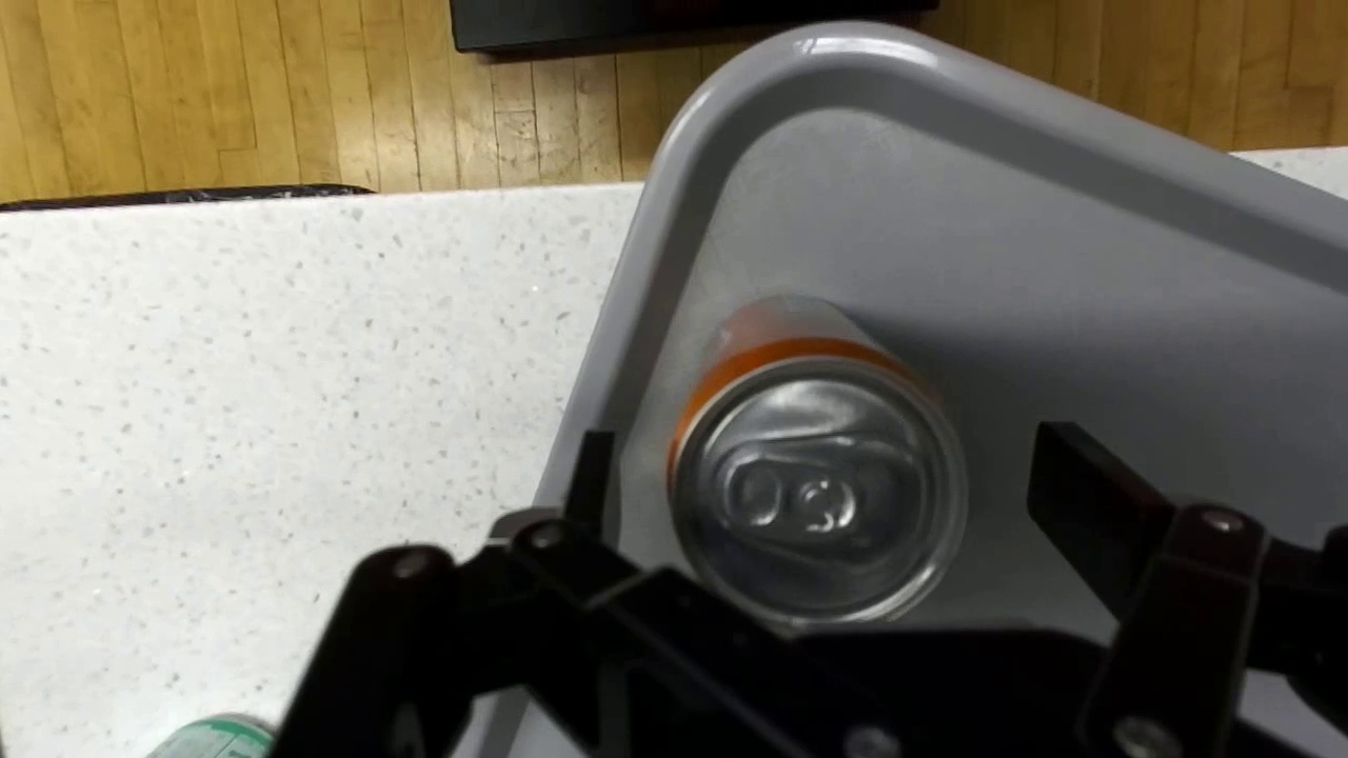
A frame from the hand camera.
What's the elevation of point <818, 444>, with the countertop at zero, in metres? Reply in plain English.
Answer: It's 0.107 m up.
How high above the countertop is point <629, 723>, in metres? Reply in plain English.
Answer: It's 0.159 m up.
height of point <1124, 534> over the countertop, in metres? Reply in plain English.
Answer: It's 0.118 m up.
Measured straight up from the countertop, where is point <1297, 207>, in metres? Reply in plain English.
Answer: It's 0.018 m up.
